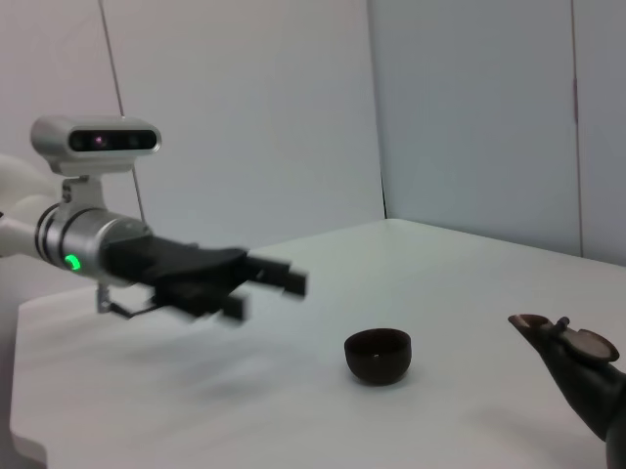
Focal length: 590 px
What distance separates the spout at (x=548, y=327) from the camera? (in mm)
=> 306 millimetres
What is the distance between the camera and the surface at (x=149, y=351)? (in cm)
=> 56.8 centimetres
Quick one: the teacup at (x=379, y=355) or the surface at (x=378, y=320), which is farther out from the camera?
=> the surface at (x=378, y=320)
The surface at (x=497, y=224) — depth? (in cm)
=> 81.5 centimetres
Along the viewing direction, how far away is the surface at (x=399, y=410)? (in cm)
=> 40.8 centimetres
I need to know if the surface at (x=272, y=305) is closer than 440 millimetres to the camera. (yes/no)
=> no
